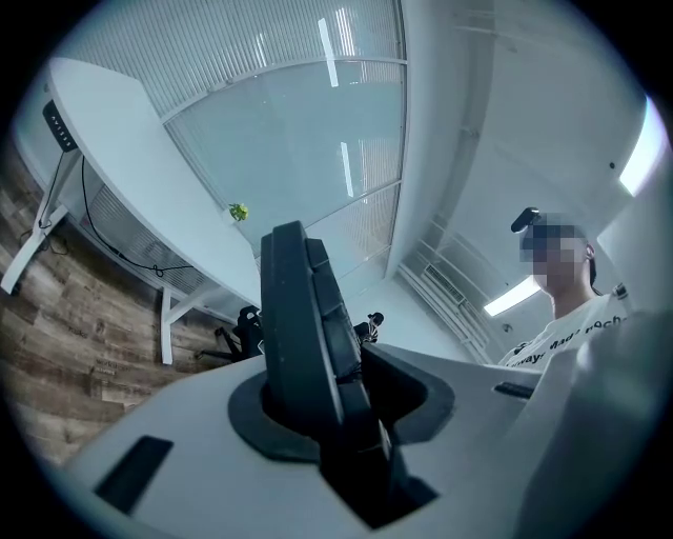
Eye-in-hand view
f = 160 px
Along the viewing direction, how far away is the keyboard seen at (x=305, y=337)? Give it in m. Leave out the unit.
0.07
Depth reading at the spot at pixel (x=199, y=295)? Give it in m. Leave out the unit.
0.75
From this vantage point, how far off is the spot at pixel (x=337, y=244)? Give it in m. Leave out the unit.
1.68
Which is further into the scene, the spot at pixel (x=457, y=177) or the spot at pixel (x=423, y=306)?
spot at pixel (x=423, y=306)
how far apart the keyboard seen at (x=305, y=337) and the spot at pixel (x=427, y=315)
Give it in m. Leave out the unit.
3.55
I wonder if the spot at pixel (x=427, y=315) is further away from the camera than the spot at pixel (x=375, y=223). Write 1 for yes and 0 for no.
1
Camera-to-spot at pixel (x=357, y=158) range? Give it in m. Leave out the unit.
1.08
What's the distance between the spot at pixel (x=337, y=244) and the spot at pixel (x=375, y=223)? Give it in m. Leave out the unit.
0.54
